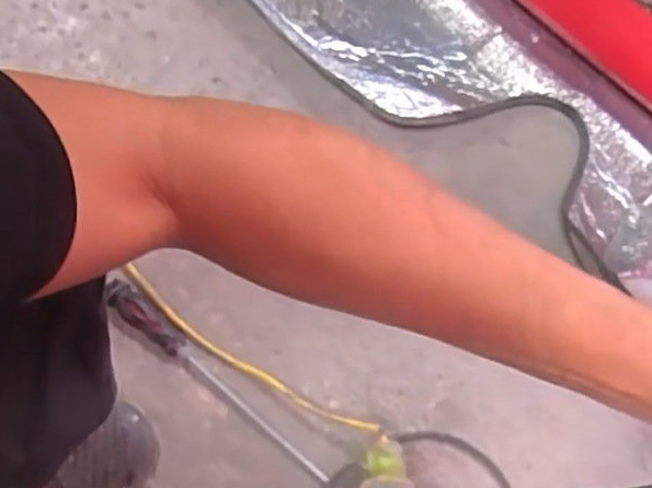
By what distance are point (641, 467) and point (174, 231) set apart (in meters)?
0.519

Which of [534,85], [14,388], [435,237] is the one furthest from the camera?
[534,85]

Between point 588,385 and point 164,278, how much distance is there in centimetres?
51.4

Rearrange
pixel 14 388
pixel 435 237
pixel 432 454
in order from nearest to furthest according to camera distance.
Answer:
pixel 435 237 < pixel 14 388 < pixel 432 454

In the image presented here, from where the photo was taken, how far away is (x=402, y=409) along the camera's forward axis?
0.669m

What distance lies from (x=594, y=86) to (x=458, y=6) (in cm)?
18.8

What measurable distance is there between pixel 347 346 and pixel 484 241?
42.2 centimetres

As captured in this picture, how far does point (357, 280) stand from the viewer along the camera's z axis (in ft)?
1.009

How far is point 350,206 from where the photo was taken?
0.297m

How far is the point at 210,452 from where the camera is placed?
66.3 centimetres

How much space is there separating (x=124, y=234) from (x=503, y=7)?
2.174 feet

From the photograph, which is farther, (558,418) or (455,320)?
(558,418)

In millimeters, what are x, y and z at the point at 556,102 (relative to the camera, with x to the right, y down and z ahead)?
(259, -160, 771)

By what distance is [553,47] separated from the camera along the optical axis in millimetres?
797

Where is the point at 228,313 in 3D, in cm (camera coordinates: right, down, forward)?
(-9.8, 7.0, 71.2)

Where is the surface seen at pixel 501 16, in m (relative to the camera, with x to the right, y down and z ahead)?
(0.209, -0.271, 0.820)

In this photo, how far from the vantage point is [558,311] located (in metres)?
0.279

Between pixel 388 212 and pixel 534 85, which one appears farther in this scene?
pixel 534 85

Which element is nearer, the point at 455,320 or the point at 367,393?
the point at 455,320

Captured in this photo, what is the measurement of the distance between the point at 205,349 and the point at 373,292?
1.364ft

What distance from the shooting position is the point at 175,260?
0.735 meters

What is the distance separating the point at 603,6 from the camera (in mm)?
764

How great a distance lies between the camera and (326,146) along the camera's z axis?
301 mm
